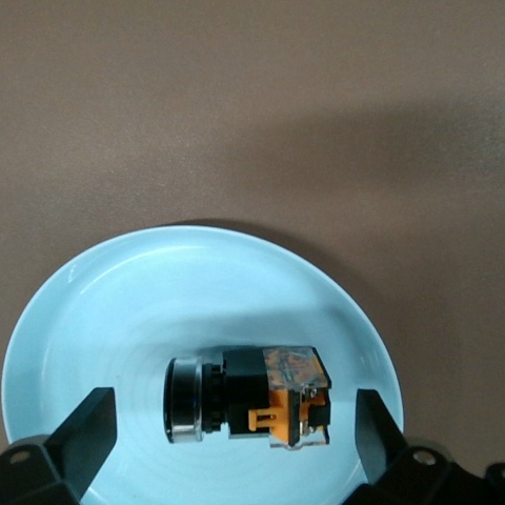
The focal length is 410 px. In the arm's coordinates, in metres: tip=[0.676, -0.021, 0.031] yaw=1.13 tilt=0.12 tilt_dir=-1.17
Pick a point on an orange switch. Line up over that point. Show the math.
Orange switch: pixel (250, 405)
Spot straight below the gripper: (235, 411)
Offset right in the image ≈ 0.006 m
Offset up in the image ≈ 0.005 m
Image right, in the arm's axes = (cos(yaw), sin(yaw)) = (cos(1.13), sin(1.13)) = (0.427, 0.904)
Image up, in the arm's axes = (-sin(yaw), cos(yaw)) = (-0.904, 0.427)
Move = offset right * image right + offset up * image up = 0.006 * (0.427, 0.904) + 0.005 * (-0.904, 0.427) = (-0.002, 0.008) m
Goal = tip + move = (0.676, -0.021) + (-0.002, 0.008) = (0.674, -0.013) m
Length of the move = sqrt((-0.002)^2 + 0.008^2) = 0.008 m
Already lined up (within 0.02 m)? 0.008 < 0.02, so yes
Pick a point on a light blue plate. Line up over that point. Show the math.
Light blue plate: pixel (80, 305)
Spot straight below the gripper: (235, 411)
Offset right in the image ≈ -0.075 m
Offset up in the image ≈ 0.037 m
Image right, in the arm's axes = (cos(yaw), sin(yaw)) = (cos(1.13), sin(1.13)) = (0.427, 0.904)
Image up, in the arm's axes = (-sin(yaw), cos(yaw)) = (-0.904, 0.427)
Move = offset right * image right + offset up * image up = -0.075 * (0.427, 0.904) + 0.037 * (-0.904, 0.427) = (-0.065, -0.052) m
Goal = tip + move = (0.676, -0.021) + (-0.065, -0.052) = (0.611, -0.073) m
Length of the move = sqrt((-0.065)^2 + (-0.052)^2) = 0.083 m
Already lined up (within 0.02 m)? 0.083 >= 0.02, so no
